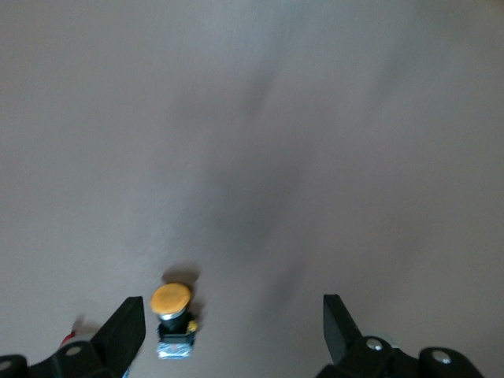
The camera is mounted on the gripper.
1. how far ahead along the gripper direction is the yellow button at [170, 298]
12.7 centimetres
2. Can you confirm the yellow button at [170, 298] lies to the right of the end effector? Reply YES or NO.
NO
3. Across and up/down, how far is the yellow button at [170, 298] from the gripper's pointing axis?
6.9 centimetres left, 6.1 centimetres down
